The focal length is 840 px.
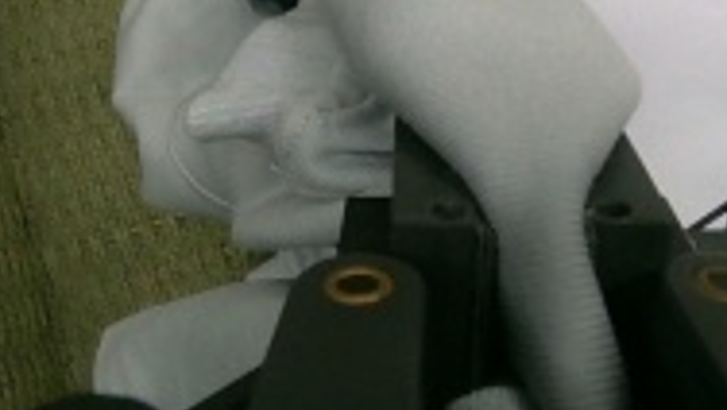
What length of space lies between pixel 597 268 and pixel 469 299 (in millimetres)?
13

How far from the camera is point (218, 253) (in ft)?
1.42

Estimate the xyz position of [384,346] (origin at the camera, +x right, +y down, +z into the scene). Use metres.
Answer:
(0.002, 0.011, 0.068)

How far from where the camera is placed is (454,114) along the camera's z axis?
0.09 metres

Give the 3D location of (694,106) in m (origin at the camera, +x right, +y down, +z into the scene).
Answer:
(0.172, -0.051, 0.425)

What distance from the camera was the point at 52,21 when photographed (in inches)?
17.21

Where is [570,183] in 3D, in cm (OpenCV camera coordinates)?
(2.2, -0.2, 8.7)

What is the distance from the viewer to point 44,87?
0.44 m

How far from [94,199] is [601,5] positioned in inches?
11.02

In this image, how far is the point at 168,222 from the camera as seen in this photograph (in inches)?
17.10

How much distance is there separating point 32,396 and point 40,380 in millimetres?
12

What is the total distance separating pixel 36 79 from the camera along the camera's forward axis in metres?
0.44

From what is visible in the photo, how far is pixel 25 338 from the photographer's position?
405mm

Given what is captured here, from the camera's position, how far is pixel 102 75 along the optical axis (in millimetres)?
435

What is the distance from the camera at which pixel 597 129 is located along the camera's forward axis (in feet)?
0.30
